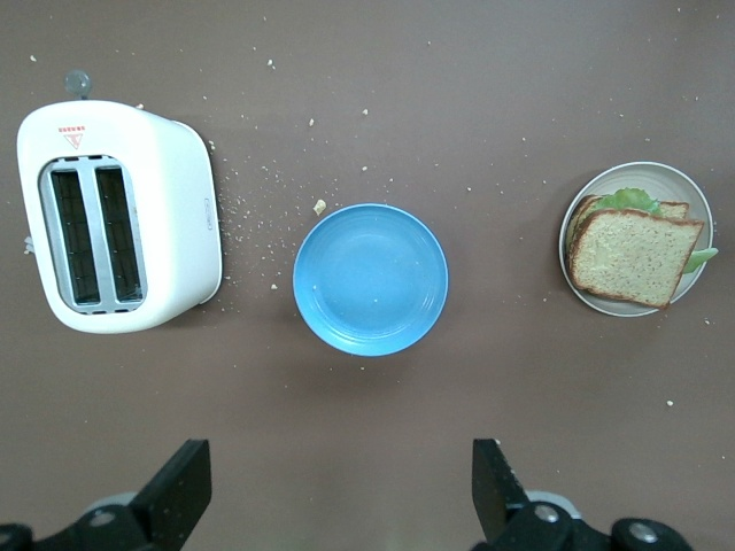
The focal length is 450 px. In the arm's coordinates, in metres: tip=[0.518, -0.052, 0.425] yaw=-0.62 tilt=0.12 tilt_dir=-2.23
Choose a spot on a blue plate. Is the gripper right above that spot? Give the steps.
Blue plate: pixel (371, 276)
Where the gripper would land: (365, 262)
Gap right in the picture ≈ 0.008 m
Gap up in the picture ≈ -0.019 m
Picture right, in the arm's axes = (cos(yaw), sin(yaw)) = (cos(-0.62), sin(-0.62)) = (0.814, -0.581)
Picture up, in the arm's axes = (-sin(yaw), cos(yaw)) = (0.581, 0.814)
Move = gap right × picture right + gap up × picture up = 0.008 × (0.814, -0.581) + (-0.019) × (0.581, 0.814) = (-0.005, -0.020) m
Goal = tip + move = (0.518, -0.052) + (-0.005, -0.020) = (0.513, -0.072) m
Length of the move = √((-0.005)² + (-0.020)²) = 0.021 m
Lined up (within 0.02 m)? 0.021 ≥ 0.02, so no
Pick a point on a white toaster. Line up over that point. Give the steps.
White toaster: pixel (116, 177)
Where the gripper would land: (365, 262)
Gap right in the picture ≈ -0.240 m
Gap up in the picture ≈ 0.109 m
Picture right, in the arm's axes = (cos(yaw), sin(yaw)) = (cos(-0.62), sin(-0.62)) = (0.814, -0.581)
Picture up, in the arm's axes = (-sin(yaw), cos(yaw)) = (0.581, 0.814)
Move = gap right × picture right + gap up × picture up = -0.240 × (0.814, -0.581) + 0.109 × (0.581, 0.814) = (-0.132, 0.228) m
Goal = tip + move = (0.518, -0.052) + (-0.132, 0.228) = (0.386, 0.176) m
Length of the move = √((-0.132)² + 0.228²) = 0.263 m
Lined up to begin with (within 0.02 m)? 0.263 ≥ 0.02, so no
